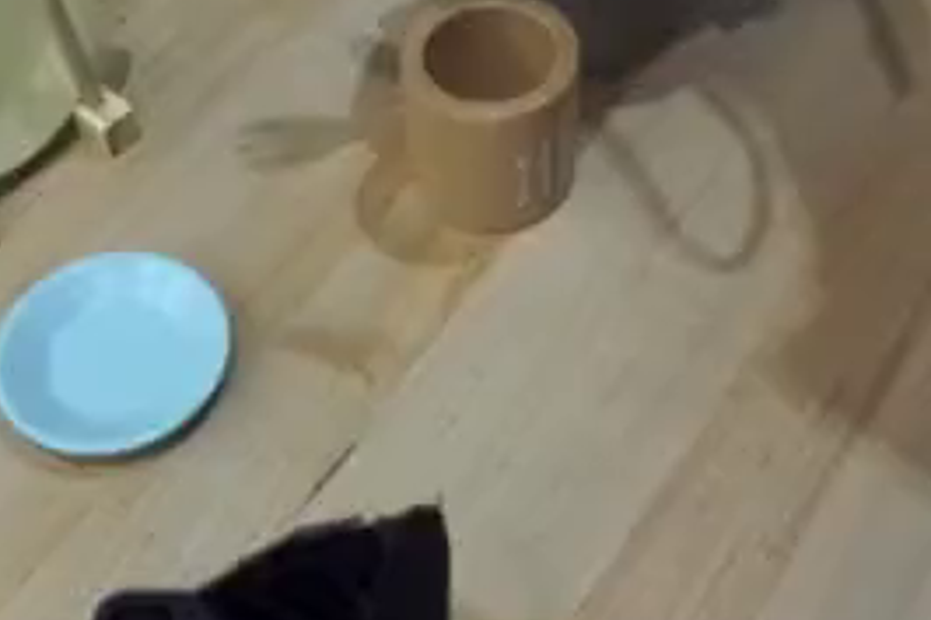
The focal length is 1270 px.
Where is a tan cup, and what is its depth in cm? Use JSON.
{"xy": [488, 50], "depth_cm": 44.0}
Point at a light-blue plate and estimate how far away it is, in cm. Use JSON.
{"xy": [106, 366], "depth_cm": 42.9}
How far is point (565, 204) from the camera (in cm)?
45.7
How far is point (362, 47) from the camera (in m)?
0.501
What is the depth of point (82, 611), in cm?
38.8
